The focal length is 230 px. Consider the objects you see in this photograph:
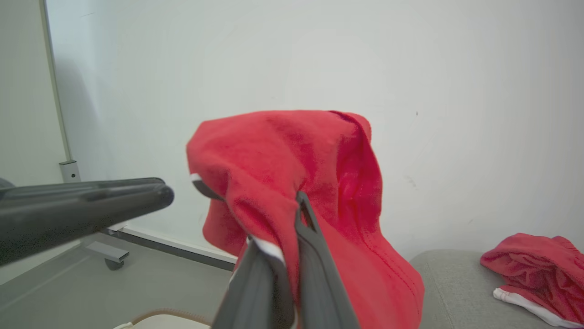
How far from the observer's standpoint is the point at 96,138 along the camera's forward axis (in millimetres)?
817

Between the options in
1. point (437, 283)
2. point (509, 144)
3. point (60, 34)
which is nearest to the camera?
point (437, 283)

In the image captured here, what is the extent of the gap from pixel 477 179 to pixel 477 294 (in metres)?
0.301

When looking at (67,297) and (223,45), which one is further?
(67,297)

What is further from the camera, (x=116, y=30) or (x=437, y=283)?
(x=116, y=30)

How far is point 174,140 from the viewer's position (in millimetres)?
719

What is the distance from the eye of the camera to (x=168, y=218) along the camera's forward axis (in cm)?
83.5

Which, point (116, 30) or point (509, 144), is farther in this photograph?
point (116, 30)

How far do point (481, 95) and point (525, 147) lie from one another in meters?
0.155

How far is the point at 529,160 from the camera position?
47.4cm

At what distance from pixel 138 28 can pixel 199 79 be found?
24.8 cm

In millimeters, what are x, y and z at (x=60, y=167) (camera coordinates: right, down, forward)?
(-721, -45, 660)

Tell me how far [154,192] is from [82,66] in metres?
0.968

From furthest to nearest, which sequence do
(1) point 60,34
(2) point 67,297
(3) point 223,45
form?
(1) point 60,34
(2) point 67,297
(3) point 223,45

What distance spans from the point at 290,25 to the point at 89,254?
1.058 m

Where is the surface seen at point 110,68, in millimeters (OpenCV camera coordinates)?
(-598, -371, 705)

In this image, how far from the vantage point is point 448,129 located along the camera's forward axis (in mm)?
504

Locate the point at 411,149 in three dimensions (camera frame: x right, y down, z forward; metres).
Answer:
(0.291, -0.078, 0.539)

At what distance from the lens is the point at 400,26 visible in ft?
1.543

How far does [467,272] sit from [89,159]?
4.091 ft

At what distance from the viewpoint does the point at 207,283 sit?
760 millimetres

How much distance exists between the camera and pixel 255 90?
60.0cm

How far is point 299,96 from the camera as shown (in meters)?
0.574
